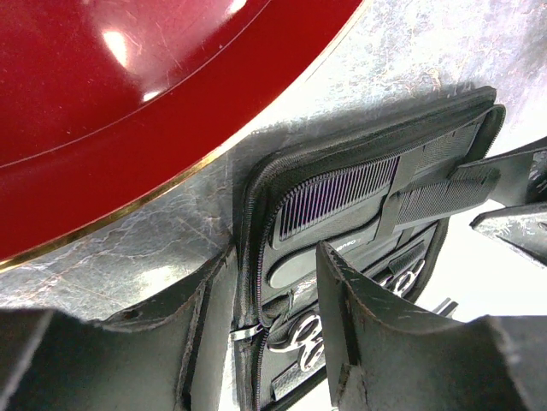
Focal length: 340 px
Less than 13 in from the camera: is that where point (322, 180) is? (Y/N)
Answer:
Y
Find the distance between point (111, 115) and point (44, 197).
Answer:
1 in
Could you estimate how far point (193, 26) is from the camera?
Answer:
4 in
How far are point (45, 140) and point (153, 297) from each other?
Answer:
2 in
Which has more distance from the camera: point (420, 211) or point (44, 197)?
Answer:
Point (420, 211)
